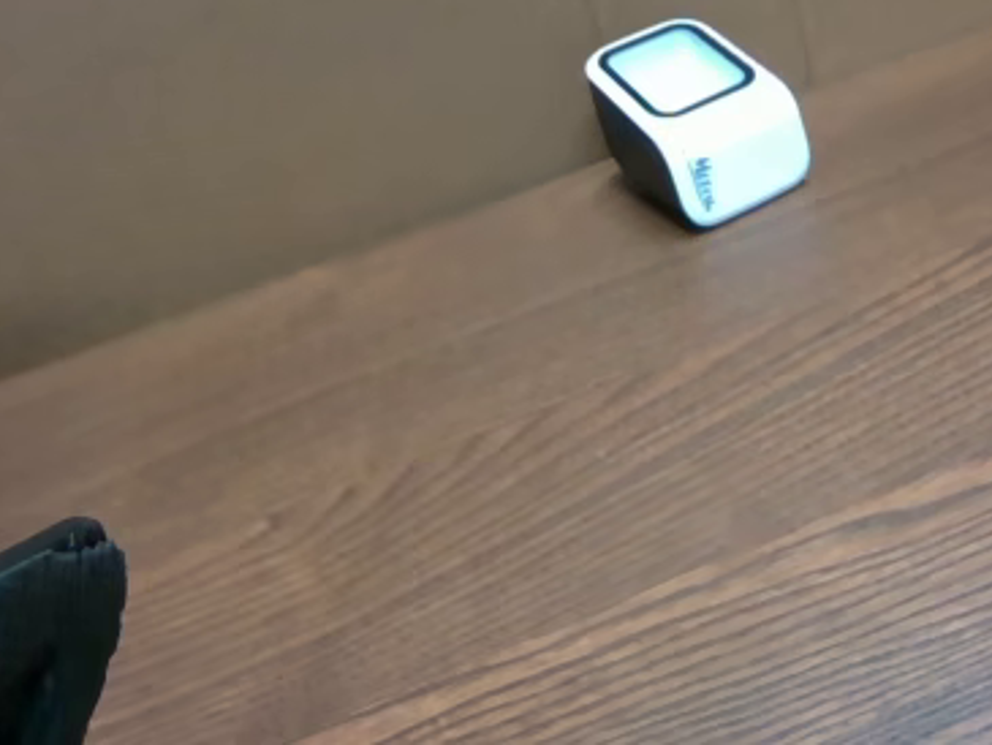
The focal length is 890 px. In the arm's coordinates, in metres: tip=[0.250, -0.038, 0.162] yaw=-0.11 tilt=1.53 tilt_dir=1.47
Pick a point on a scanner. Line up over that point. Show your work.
Scanner: pixel (697, 120)
Going straight down, the gripper lands: below the image
Offset right in the image ≈ 0.035 m
Offset up in the image ≈ 0.405 m
Image right, in the arm's axes = (cos(yaw), sin(yaw)) = (cos(-0.11), sin(-0.11)) = (0.994, -0.110)
Image up, in the arm's axes = (-sin(yaw), cos(yaw)) = (0.110, 0.994)
Move = offset right × image right + offset up × image up = 0.035 × (0.994, -0.110) + 0.405 × (0.110, 0.994) = (0.079, 0.399) m
Target = tip + move = (0.250, -0.038) + (0.079, 0.399) = (0.329, 0.361) m
Distance to move = √(0.079² + 0.399²) = 0.407 m
Lined up to begin with (within 0.02 m)? 0.407 ≥ 0.02, so no
